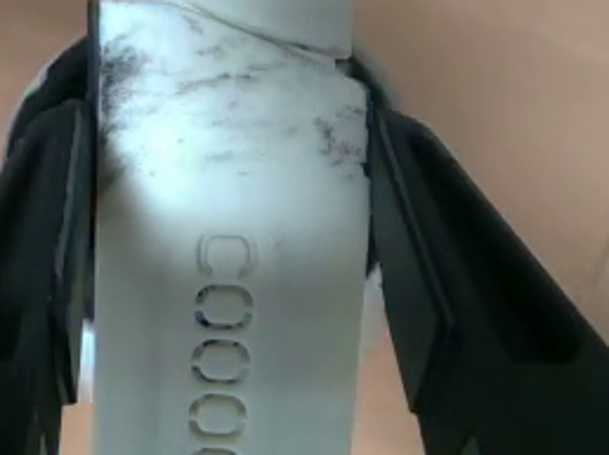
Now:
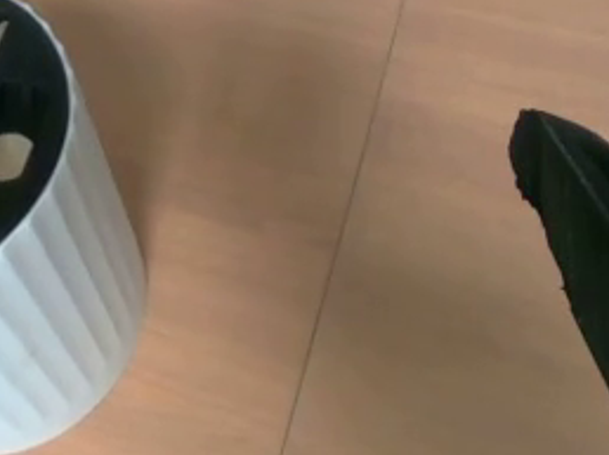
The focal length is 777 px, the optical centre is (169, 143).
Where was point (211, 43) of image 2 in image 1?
[479, 47]
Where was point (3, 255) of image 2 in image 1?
hidden
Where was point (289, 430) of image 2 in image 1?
hidden
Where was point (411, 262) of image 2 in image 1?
out of view
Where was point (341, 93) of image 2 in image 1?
out of view
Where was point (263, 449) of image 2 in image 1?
out of view
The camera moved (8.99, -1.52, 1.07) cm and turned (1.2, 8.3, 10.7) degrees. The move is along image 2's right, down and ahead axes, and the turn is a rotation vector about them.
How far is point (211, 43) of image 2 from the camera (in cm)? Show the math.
Same point in image 1: (479, 47)
Lens distortion: small
Without the rotation = (479, 47) rotated by (-1.2, -8.3, -10.7) degrees = (334, 24)
Parallax in x = 334 - 211 = 123 px
Pixels from centre = 334 - 169 = 165 px
Depth = (focal length × move right - pixels from centre × move ahead) / parallax = (777 × 8.99 - 165 × 1.07) / 123 = (6985.23 - 176.55) / 123 = 6808.68 / 123 = 55.4 cm
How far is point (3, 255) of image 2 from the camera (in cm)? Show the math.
Same point in image 1: hidden, so can't triangulate
Depth ≈ 25.7 cm
